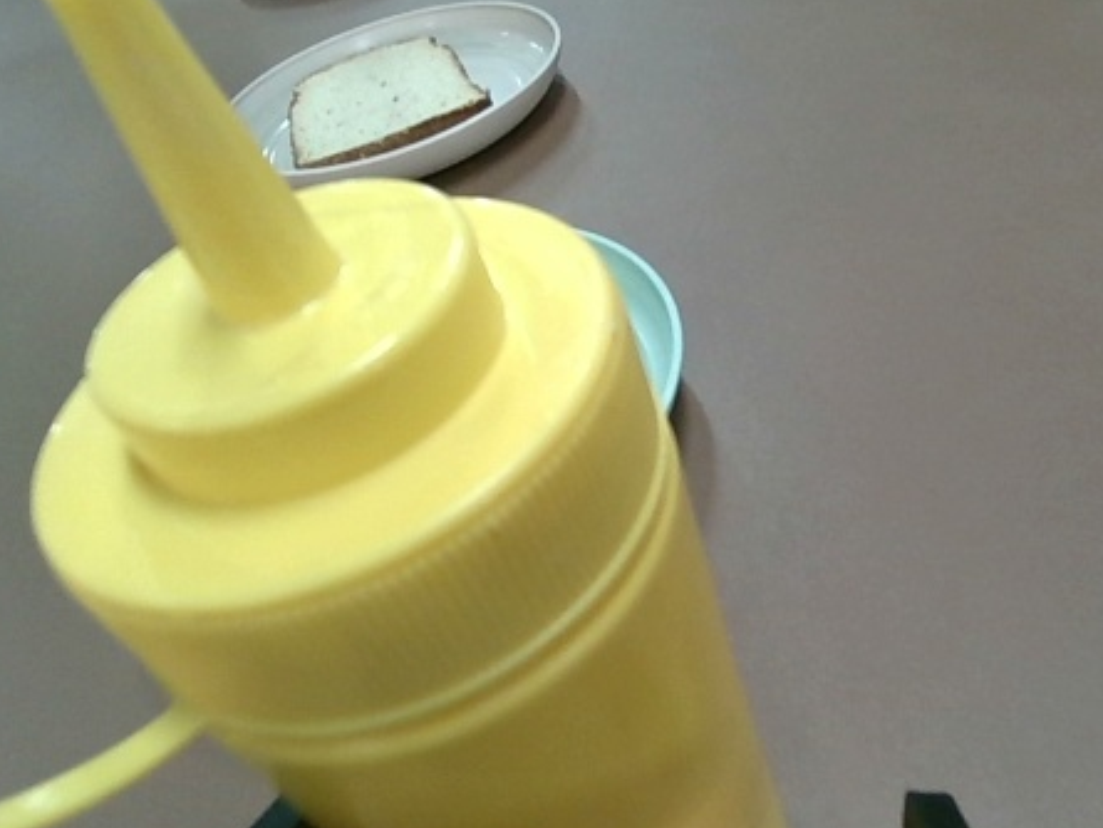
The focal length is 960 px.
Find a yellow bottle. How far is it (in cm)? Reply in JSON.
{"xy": [358, 472], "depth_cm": 8.1}
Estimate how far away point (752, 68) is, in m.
0.505
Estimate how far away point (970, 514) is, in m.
0.276
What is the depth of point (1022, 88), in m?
0.437
